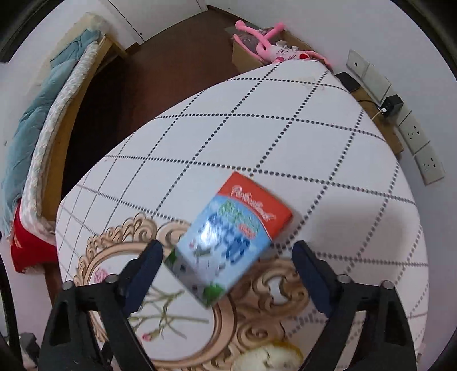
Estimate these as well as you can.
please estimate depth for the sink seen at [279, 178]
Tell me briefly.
There isn't a sink in this view.

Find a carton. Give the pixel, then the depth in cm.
[228, 239], 10.5 centimetres

